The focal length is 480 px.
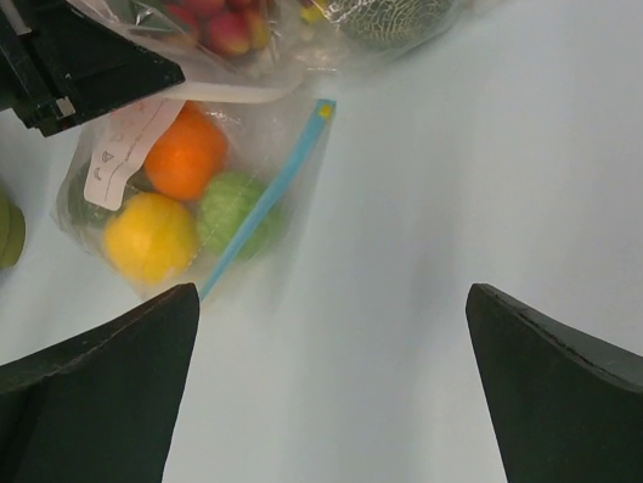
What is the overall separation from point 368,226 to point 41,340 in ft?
1.097

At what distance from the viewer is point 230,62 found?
39.1cm

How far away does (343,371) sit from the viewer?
36.0 centimetres

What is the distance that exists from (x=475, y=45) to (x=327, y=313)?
0.815ft

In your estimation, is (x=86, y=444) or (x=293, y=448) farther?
(x=293, y=448)

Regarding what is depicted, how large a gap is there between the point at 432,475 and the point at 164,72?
1.069ft

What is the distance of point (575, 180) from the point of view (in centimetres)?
33.9

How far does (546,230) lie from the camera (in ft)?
1.109

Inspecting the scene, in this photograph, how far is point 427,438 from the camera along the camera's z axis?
0.333 meters

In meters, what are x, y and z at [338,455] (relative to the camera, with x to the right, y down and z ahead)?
(0.012, 0.160, 0.347)

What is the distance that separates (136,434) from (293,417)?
27.4 cm

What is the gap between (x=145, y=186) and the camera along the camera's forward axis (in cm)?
36.6

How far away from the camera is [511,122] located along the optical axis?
0.361m

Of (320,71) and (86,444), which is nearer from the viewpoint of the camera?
(86,444)

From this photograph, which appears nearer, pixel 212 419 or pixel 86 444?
pixel 86 444

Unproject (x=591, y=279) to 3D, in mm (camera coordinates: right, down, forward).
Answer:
(189, 26, 323)

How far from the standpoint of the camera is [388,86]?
1.296ft

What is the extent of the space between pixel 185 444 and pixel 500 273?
11.33 inches

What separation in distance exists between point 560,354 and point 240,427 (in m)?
0.331

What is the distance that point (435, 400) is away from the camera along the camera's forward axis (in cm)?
33.7

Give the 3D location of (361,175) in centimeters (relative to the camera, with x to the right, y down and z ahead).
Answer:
(3.2, -5.7, 39.0)
